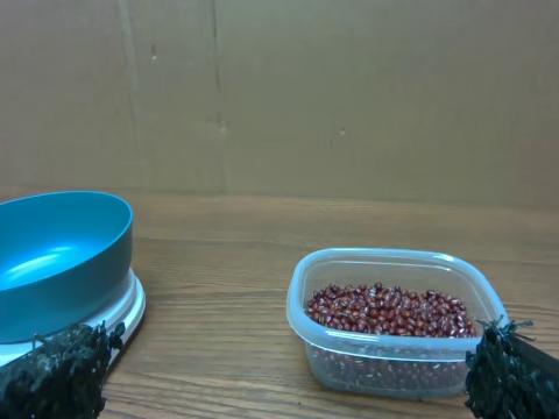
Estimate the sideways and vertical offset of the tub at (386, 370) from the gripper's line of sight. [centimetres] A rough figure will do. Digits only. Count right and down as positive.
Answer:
(6, 14)
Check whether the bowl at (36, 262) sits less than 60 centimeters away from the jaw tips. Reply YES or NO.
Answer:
YES.
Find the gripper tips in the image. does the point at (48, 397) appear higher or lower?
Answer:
Lower.
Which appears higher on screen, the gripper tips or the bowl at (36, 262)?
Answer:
The bowl at (36, 262).
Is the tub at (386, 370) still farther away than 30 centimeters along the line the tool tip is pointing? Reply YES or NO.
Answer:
NO.
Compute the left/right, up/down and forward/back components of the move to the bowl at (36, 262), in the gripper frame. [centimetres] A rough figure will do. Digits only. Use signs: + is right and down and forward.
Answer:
(-26, 14, 25)
